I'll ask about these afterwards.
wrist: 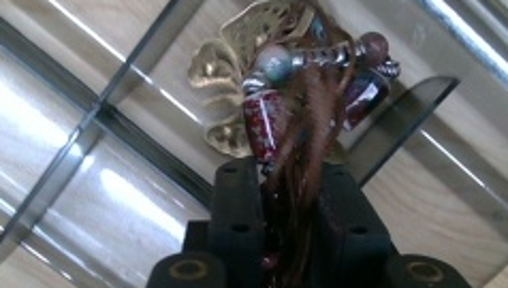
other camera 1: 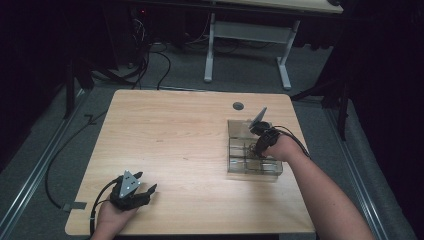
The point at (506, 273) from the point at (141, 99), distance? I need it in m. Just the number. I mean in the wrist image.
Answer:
0.122
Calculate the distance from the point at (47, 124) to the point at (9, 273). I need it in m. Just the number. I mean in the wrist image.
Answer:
0.051
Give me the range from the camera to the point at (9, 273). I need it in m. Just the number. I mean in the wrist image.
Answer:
0.142
